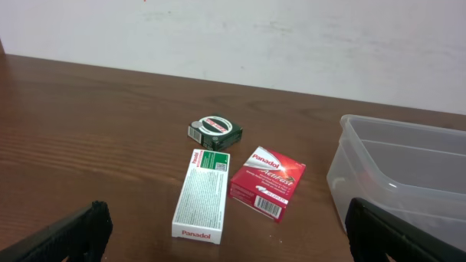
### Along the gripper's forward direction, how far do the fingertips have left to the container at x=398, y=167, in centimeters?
22.0cm

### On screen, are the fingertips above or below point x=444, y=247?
above

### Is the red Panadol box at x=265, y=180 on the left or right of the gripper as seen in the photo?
right

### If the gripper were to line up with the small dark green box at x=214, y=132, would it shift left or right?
left

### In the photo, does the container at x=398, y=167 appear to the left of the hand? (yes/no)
no

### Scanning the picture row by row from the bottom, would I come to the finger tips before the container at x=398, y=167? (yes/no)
yes

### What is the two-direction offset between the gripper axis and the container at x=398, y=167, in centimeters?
25.2cm to the right / 13.8cm down

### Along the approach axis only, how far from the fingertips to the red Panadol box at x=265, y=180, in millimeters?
170mm

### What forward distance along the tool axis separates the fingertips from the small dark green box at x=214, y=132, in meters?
0.268m

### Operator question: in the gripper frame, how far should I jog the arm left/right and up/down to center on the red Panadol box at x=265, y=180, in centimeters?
5.2cm to the right / 12.1cm down

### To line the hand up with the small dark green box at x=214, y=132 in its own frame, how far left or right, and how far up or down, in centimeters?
1.2cm to the left / 10.6cm down

